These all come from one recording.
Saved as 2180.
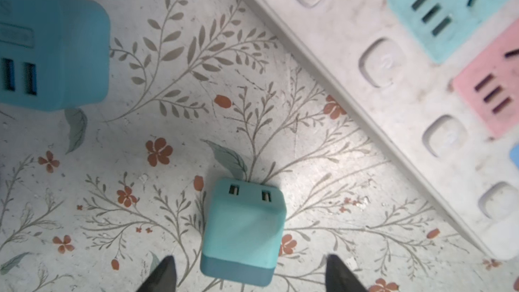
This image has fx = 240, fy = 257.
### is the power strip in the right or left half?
right

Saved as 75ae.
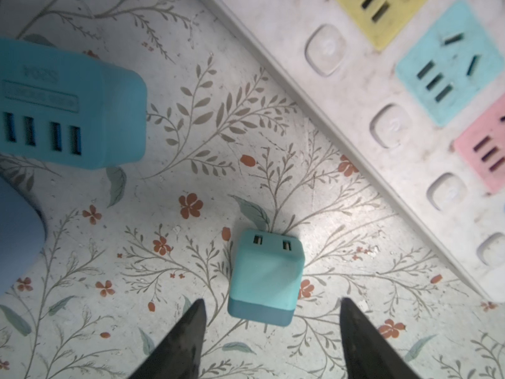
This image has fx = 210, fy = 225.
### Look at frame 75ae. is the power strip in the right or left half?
right

